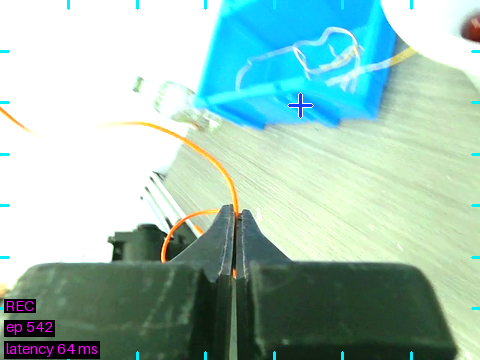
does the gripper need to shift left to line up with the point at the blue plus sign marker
No
